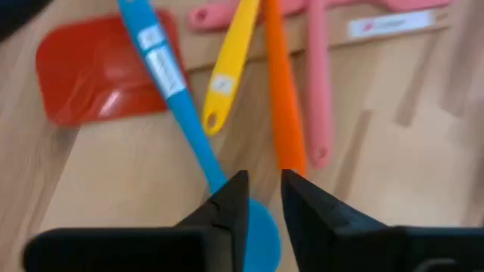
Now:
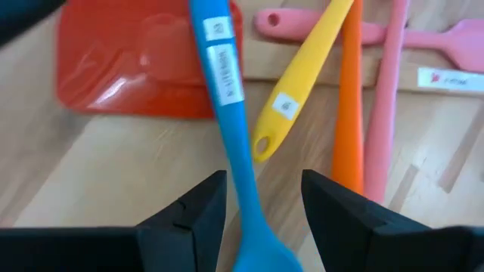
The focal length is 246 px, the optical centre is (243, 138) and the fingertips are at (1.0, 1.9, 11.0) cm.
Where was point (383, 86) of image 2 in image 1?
[311, 48]
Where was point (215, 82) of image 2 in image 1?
[159, 79]
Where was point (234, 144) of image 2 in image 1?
[187, 126]
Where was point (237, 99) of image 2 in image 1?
[178, 88]
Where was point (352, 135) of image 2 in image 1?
[286, 97]
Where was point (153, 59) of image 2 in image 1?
[114, 73]
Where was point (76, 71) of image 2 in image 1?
[58, 98]
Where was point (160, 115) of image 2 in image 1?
[130, 115]
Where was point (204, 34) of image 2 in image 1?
[142, 43]
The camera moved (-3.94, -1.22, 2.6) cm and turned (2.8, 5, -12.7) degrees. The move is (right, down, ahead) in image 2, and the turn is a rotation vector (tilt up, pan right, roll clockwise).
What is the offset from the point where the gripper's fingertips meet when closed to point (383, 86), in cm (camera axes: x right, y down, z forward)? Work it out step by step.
In image 1: (311, 48)
Lens distortion: small
Corrected for the turn = (311, 48) rotated by (-2.8, -5, 12.7) degrees = (304, 77)
Disparity in x = 304 - 383 = -79 px
Pixels from centre = 304 - 243 = 61 px
Depth = (focal length × move right - pixels from centre × move ahead) / disparity = (246 × (-3.94) - 61 × 2.6) / (-79) = (-969.24 - 158.6) / (-79) = -1127.84 / (-79) = 14.3 cm
Right of the camera = (x - centre x) × depth / focal length = (383 - 243) × 14.3 / 246 = 8.1 cm
Down from the camera = (y - centre y) × depth / focal length = (86 - 138) × 14.3 / 246 = -3.0 cm
From the fingertips = (right, down, depth) - fingertips = (8.1, -3.0, 14.3) - (1.0, 1.9, 11.0) = (7.1, -4.9, 3.3) cm
Would the fingertips close on that exact spot? no
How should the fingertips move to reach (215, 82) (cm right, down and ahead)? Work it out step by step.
In image 1: (159, 79)
Lens distortion: small
Corrected for the turn = (159, 79) rotated by (-2.8, -5, 12.7) degrees = (150, 70)
Disparity in x = 150 - 215 = -65 px
Pixels from centre = 150 - 243 = -93 px
Depth = (focal length × move right - pixels from centre × move ahead) / disparity = (246 × (-3.94) - (-93) × 2.6) / (-65) = (-969.24 - (-241.8)) / (-65) = -727.44 / (-65) = 11.2 cm
Right of the camera = (x - centre x) × depth / focal length = (215 - 243) × 11.2 / 246 = -1.3 cm
Down from the camera = (y - centre y) × depth / focal length = (82 - 138) × 11.2 / 246 = -2.5 cm
From the fingertips = (right, down, depth) - fingertips = (-1.3, -2.5, 11.2) - (1.0, 1.9, 11.0) = (-2.3, -4.4, 0.2) cm
Would the fingertips close on that exact spot? no
